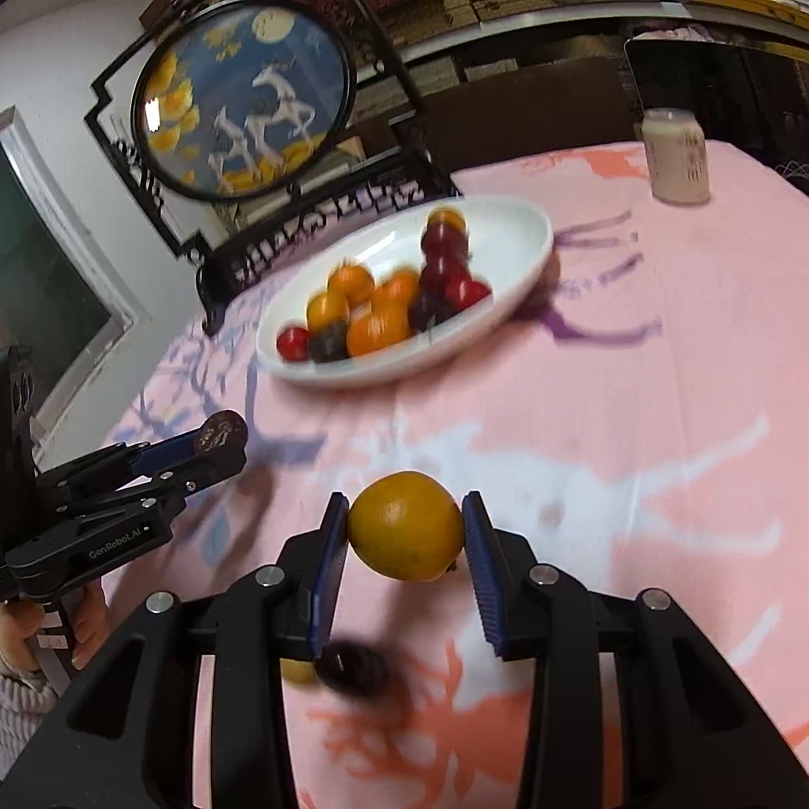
Someone behind the camera has a finger on the orange fruit seen at x=406, y=526. Should I tell them to slide it right or left to reach the pale jar?
=> right
Slicing the image top to bottom at a point between the orange fruit seen at x=406, y=526 and the pale jar, would the pale jar be in the right or left half?
=> right
For a loop over y counting down from height-1 in top-left-origin pixel coordinates, which is reached first, the small yellow fruit seen at x=297, y=671 or the orange fruit seen at x=406, y=526?
=> the small yellow fruit
If the robot must leave behind whichever item appears nearer the top of the photo, which of the orange fruit seen at x=406, y=526 or the loose dark fruit seen at x=355, y=669 does it take?
=> the loose dark fruit
